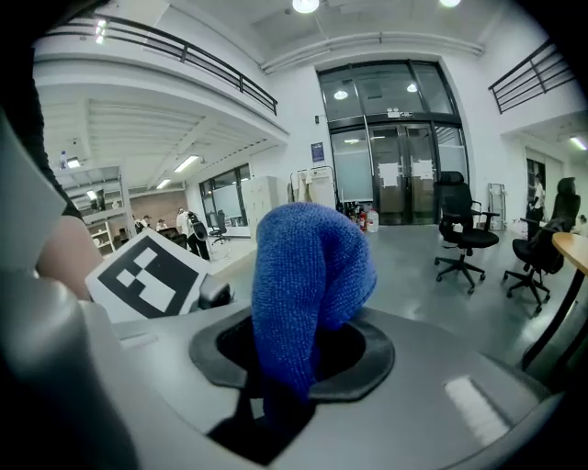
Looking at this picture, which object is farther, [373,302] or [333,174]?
[333,174]

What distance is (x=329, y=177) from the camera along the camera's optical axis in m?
3.002

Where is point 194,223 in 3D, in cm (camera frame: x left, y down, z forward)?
(232.3, -14.4, 283.0)

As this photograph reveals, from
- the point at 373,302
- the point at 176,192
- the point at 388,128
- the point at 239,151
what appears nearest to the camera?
the point at 373,302

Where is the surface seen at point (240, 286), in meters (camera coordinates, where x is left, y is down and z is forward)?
(0.749, 0.796, 1.780)

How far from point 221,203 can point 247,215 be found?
2108mm

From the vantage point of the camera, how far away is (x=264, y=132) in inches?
98.40

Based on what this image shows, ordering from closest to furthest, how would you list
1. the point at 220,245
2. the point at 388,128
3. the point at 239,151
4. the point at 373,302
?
1. the point at 373,302
2. the point at 388,128
3. the point at 239,151
4. the point at 220,245

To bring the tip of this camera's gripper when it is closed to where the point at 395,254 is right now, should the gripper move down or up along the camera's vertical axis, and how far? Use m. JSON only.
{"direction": "down", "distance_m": 0.314}

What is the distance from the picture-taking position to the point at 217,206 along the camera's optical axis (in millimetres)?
5326

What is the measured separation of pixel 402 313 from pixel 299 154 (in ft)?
11.707

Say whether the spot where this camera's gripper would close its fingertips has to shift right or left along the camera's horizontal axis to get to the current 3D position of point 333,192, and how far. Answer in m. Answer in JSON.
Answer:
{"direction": "right", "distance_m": 0.891}

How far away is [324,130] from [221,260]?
391.6 cm

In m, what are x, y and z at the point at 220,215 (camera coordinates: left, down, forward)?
(2.560, -0.507, 4.522)

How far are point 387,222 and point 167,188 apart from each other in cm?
786.4

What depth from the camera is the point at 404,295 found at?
40.78 inches

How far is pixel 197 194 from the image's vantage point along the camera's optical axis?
208.03 inches

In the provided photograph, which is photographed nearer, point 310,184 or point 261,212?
point 310,184

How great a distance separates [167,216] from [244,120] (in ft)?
17.672

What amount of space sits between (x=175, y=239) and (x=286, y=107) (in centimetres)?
387.7

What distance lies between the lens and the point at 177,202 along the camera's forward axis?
5001mm

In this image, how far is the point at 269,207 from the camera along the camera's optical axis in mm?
3542

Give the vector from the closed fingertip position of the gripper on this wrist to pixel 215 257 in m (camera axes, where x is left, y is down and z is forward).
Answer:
(2.019, 0.664, 3.159)

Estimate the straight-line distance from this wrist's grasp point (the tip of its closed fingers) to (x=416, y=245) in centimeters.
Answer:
266.2

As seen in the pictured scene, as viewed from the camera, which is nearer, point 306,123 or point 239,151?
point 306,123

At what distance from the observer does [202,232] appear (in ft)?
9.779

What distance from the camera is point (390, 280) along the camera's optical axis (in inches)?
50.94
